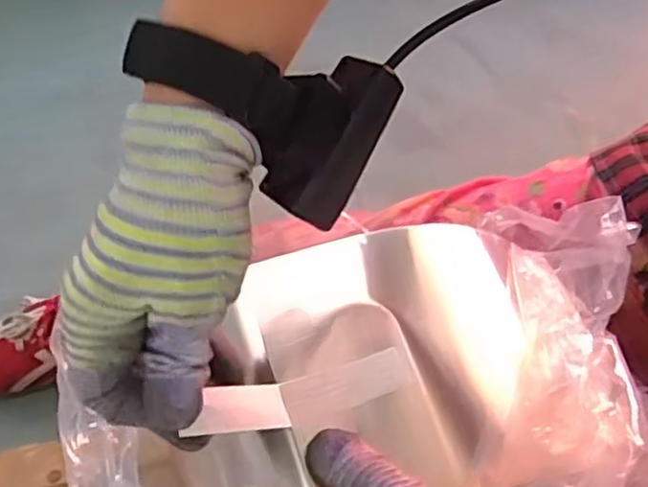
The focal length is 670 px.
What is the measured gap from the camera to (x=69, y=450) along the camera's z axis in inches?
13.31

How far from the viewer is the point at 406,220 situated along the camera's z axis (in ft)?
1.607

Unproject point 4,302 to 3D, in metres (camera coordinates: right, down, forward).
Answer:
(-0.413, 0.076, 0.865)

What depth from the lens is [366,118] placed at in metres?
0.270

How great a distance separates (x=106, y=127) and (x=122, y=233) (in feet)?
2.970

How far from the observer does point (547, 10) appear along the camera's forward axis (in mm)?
1568

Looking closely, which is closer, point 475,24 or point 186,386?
point 186,386

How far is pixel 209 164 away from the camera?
23.8 cm

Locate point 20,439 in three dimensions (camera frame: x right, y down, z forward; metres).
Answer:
(-0.326, 0.210, 0.718)

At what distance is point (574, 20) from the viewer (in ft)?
5.212

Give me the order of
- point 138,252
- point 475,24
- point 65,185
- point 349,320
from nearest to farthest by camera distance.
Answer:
point 138,252
point 349,320
point 65,185
point 475,24

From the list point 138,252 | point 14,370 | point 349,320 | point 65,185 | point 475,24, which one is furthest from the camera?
point 475,24

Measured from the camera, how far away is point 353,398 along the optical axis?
0.296m

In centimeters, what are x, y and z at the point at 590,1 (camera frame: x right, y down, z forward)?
(63.0, -57.2, 158.5)

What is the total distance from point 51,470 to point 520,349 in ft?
1.259

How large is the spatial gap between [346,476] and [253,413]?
0.160 feet

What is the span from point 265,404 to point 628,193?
27.9 centimetres

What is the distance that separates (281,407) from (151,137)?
0.422 ft

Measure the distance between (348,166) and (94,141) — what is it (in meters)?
0.890

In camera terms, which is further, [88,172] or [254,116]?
[88,172]

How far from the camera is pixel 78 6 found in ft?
4.512

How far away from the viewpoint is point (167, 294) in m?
0.235

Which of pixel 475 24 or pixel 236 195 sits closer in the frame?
pixel 236 195
